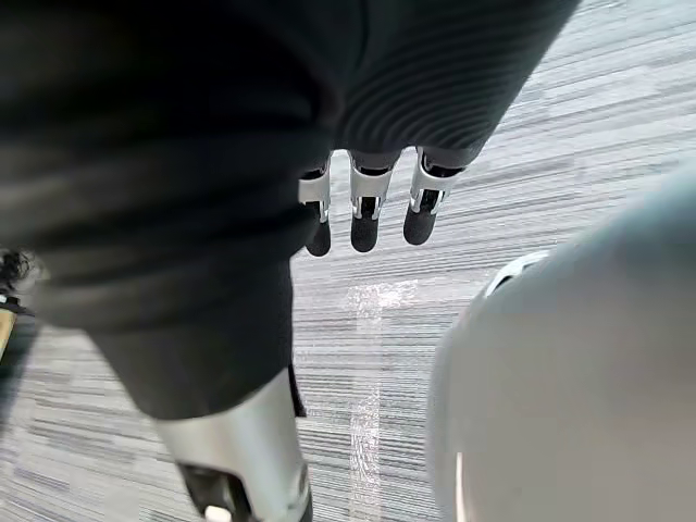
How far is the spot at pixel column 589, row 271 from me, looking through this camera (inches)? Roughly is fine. ~7in
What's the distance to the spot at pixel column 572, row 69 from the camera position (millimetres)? ~591mm
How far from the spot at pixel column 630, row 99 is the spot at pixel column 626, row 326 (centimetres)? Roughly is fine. ~60cm
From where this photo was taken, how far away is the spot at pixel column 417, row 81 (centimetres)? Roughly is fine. ~7cm
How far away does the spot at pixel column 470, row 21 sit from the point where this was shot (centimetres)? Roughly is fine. ~6cm
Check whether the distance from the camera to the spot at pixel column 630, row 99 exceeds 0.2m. yes
